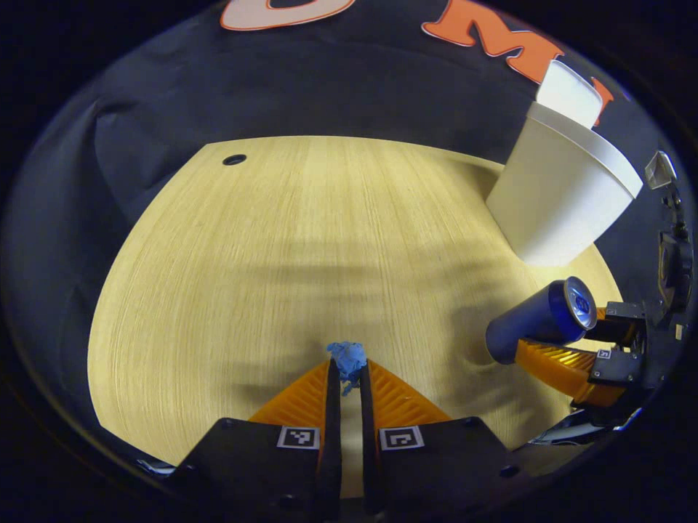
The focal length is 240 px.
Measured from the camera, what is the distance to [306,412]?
0.235 feet

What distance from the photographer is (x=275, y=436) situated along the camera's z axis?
0.164ft

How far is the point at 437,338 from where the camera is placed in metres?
0.20

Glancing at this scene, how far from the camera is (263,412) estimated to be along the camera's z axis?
69 mm

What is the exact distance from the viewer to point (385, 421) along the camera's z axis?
6.7 cm

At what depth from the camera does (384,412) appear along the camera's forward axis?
2.88 inches

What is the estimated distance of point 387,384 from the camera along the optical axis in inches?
3.76

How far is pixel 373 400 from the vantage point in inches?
3.25

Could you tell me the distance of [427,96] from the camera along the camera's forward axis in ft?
1.12
